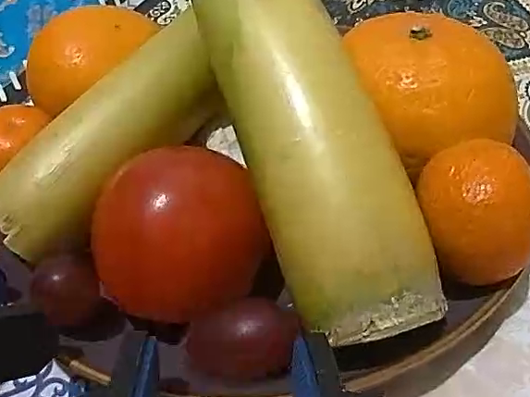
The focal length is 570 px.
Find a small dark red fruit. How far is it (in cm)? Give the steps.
Pixel: (244, 341)
Endpoints: (242, 299), (242, 380)
Apparent size = 380 - 299 = 81 px
True size ≈ 2.0 cm
Depth = focal length · true size / apparent size = 570 · 2.0 / 81 = 14.1 cm
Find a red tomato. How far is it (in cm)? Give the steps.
Pixel: (182, 245)
Endpoints: (148, 151), (202, 313)
Apparent size = √((202 - 148)² + (313 - 151)²) = 171 px
True size ≈ 4.4 cm
Depth = focal length · true size / apparent size = 570 · 4.4 / 171 = 14.7 cm
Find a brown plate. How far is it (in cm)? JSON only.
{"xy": [409, 362], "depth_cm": 12.5}
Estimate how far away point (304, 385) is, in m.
0.10
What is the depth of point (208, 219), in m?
0.14
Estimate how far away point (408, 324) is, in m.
0.12
